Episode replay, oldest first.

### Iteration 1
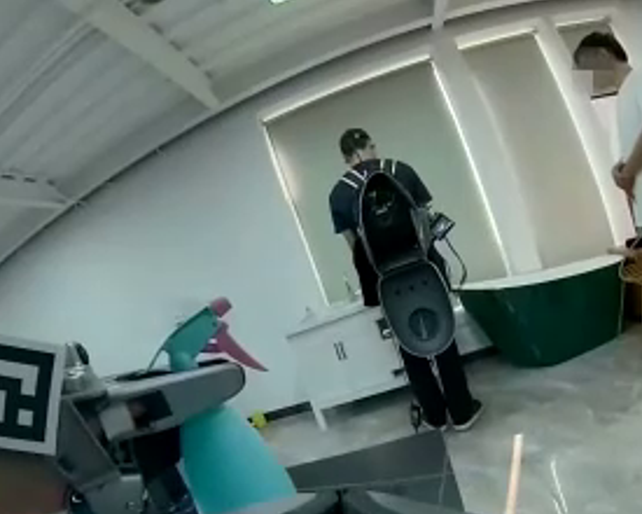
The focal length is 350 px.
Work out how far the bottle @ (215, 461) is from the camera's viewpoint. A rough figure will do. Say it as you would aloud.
twenty-three centimetres
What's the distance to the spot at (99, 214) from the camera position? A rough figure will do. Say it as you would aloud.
three hundred thirty-three centimetres
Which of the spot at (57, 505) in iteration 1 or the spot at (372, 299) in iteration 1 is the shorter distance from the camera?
the spot at (57, 505) in iteration 1
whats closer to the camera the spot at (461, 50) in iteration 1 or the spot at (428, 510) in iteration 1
the spot at (428, 510) in iteration 1

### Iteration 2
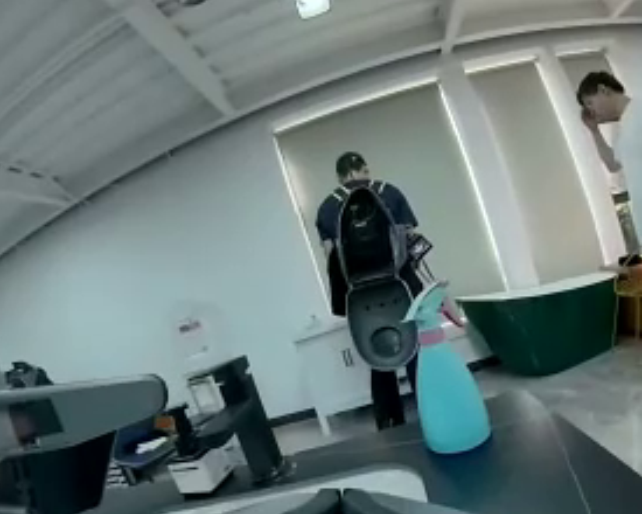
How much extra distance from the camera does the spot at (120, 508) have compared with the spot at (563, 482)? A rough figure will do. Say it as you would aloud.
twenty-two centimetres
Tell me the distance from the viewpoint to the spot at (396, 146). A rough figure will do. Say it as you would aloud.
three hundred thirteen centimetres
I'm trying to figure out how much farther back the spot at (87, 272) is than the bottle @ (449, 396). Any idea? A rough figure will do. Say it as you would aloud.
two hundred ninety-two centimetres
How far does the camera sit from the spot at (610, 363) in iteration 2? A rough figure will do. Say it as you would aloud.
one hundred eighty-five centimetres
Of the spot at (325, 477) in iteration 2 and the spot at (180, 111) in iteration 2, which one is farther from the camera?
the spot at (180, 111) in iteration 2
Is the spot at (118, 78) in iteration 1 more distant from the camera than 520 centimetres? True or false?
false
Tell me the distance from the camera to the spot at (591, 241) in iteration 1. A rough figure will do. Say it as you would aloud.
two hundred sixty centimetres
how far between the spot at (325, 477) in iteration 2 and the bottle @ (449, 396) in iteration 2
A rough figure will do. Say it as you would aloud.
twenty centimetres
